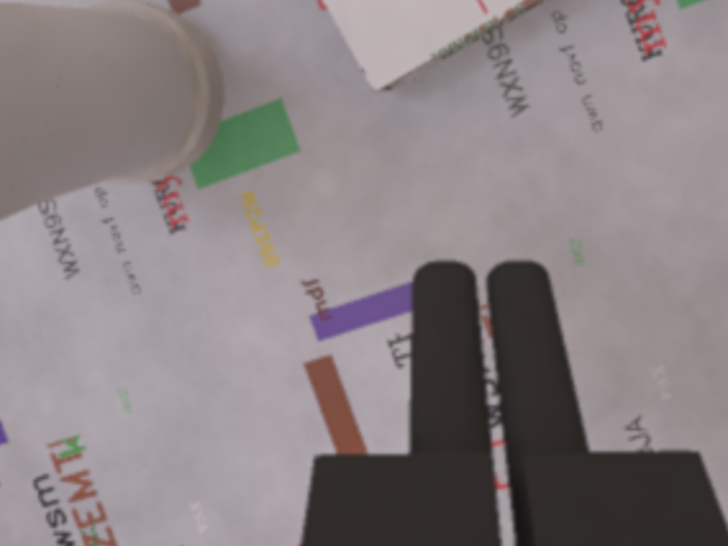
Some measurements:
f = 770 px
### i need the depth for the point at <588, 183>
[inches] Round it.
14 in

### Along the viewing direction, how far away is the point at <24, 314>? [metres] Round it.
0.45 m

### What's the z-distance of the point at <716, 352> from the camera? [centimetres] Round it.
36 cm

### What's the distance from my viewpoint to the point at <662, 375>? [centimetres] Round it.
36 cm

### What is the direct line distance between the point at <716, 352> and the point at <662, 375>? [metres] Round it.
0.03 m

